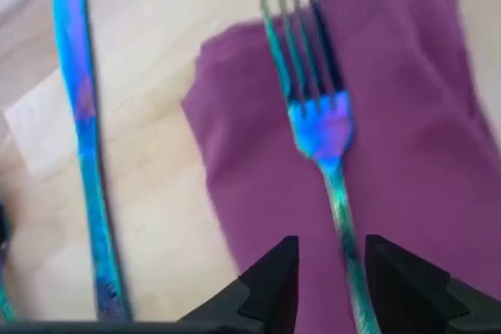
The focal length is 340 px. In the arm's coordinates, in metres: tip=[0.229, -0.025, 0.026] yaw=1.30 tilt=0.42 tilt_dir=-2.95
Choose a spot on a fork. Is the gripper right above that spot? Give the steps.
Fork: pixel (324, 156)
Where the gripper would land: (340, 238)
Error right in the image: about -0.005 m
Error up in the image: about 0.034 m
Image right, in the arm's axes = (cos(yaw), sin(yaw)) = (cos(1.30), sin(1.30)) = (0.267, 0.964)
Image up, in the arm's axes = (-sin(yaw), cos(yaw)) = (-0.964, 0.267)
Move = error right * image right + error up * image up = -0.005 * (0.267, 0.964) + 0.034 * (-0.964, 0.267) = (-0.034, 0.004) m
Target = tip + move = (0.229, -0.025) + (-0.034, 0.004) = (0.195, -0.021) m
Length of the move = sqrt((-0.034)^2 + 0.004^2) = 0.034 m
Lined up (within 0.02 m)? 0.034 >= 0.02, so no
